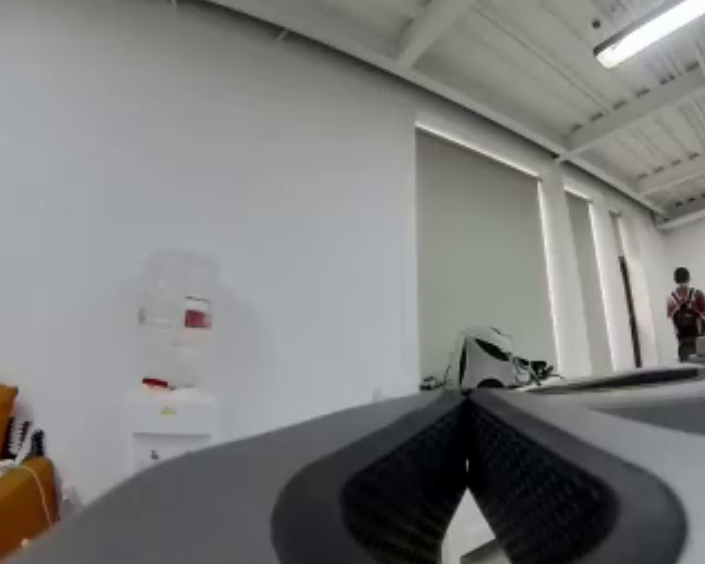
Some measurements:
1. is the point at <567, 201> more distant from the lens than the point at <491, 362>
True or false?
True
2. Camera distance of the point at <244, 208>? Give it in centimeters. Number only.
162
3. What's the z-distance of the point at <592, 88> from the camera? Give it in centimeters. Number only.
195
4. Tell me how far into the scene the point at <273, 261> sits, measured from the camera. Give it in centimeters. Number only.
164
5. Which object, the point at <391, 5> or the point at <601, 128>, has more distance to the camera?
point at <601, 128>
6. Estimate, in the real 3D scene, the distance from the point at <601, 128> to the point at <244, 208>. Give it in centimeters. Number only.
295
